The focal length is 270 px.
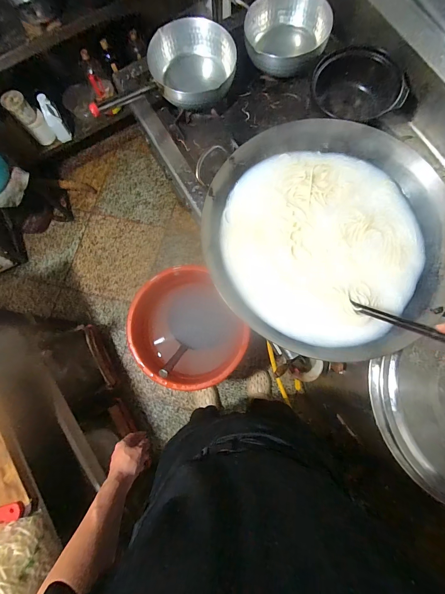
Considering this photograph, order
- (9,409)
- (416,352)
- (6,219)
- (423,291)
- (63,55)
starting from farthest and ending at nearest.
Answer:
(6,219) → (63,55) → (9,409) → (416,352) → (423,291)

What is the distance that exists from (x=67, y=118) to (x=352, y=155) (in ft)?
4.751

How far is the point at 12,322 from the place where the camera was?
3.378ft

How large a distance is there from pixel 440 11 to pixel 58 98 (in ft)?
4.940

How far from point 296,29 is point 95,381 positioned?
1.482 m

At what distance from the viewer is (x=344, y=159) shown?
2.154ft

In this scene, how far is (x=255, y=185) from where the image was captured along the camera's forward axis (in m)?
0.639

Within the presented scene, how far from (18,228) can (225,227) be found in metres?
1.454

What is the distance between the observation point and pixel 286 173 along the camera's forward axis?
0.640 metres

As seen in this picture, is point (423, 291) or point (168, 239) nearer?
point (423, 291)

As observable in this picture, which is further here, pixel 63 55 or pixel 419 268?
pixel 63 55

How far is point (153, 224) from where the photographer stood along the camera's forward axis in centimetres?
156.6

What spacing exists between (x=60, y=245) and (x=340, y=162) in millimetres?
1480

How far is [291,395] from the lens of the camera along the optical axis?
4.456 feet

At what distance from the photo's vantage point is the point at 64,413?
35.56 inches

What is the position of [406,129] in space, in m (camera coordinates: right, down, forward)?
(0.537, -0.489, 0.798)

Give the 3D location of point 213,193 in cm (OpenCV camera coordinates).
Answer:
(-2.1, -22.4, 59.5)

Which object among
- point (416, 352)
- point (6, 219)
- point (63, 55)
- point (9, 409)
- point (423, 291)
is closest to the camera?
point (423, 291)

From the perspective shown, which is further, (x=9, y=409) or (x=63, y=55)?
(x=63, y=55)

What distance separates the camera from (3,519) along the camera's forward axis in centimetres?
63.1

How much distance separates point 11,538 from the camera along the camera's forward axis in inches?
23.18

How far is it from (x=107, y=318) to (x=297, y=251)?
117.1cm

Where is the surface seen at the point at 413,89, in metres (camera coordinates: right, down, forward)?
(0.518, -0.563, 0.741)
